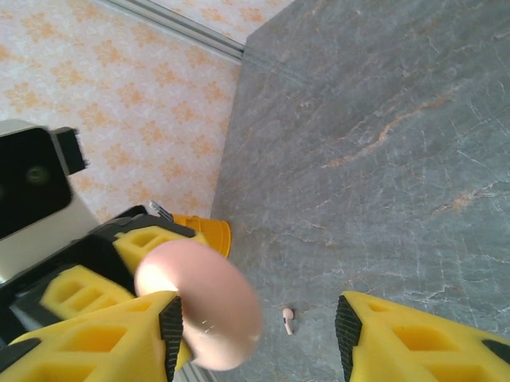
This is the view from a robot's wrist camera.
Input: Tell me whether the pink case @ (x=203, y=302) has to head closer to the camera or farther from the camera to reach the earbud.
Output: farther
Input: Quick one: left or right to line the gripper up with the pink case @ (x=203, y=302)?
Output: left
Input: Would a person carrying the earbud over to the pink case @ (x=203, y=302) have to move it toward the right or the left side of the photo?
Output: left
